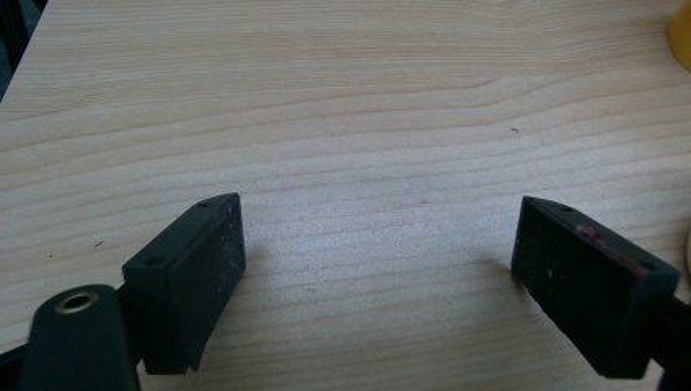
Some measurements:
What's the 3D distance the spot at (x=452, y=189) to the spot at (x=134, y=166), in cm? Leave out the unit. 10.5
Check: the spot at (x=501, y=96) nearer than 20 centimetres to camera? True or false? true
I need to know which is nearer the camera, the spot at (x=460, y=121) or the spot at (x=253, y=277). spot at (x=253, y=277)
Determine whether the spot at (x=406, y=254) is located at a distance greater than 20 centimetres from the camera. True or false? false
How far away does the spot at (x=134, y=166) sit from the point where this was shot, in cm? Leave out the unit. 11.7
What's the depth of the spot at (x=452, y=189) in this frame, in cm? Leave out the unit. 11.5
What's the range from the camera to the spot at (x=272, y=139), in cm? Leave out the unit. 12.3
